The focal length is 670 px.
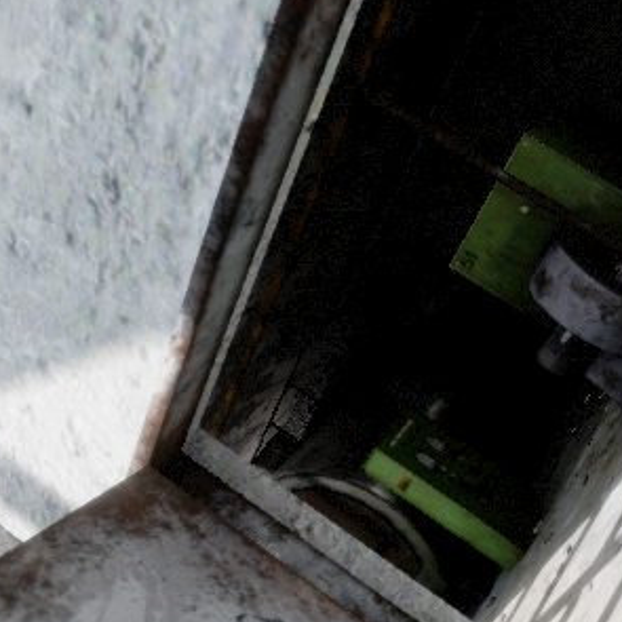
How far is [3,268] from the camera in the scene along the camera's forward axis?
1109 millimetres

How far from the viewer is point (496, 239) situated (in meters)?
8.92

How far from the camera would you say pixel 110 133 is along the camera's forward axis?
0.92 meters

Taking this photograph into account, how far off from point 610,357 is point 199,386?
24.8ft

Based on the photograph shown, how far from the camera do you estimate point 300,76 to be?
813mm

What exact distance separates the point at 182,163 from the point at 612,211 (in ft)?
27.1

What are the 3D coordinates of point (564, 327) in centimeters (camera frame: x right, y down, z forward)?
(288, 21, 734)

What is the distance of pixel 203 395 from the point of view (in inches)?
48.8

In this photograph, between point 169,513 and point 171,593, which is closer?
point 171,593

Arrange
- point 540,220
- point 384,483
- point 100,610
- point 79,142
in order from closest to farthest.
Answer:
1. point 100,610
2. point 79,142
3. point 540,220
4. point 384,483

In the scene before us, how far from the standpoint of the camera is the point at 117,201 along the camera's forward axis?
3.12 feet

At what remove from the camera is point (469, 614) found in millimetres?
9424

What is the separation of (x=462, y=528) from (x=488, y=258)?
146 inches

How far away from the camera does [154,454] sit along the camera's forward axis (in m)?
1.11

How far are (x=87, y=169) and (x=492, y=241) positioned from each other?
849 centimetres

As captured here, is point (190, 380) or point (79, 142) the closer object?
point (79, 142)

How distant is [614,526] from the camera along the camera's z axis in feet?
19.3

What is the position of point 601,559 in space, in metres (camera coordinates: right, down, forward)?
(2.61, 2.23, 5.63)

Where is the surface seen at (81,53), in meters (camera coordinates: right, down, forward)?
(-0.28, -0.31, 0.90)

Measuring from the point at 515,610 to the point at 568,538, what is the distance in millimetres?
1046

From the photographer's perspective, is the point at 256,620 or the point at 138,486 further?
the point at 138,486

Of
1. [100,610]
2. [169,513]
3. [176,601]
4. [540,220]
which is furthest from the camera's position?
[540,220]

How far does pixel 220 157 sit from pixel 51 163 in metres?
0.28
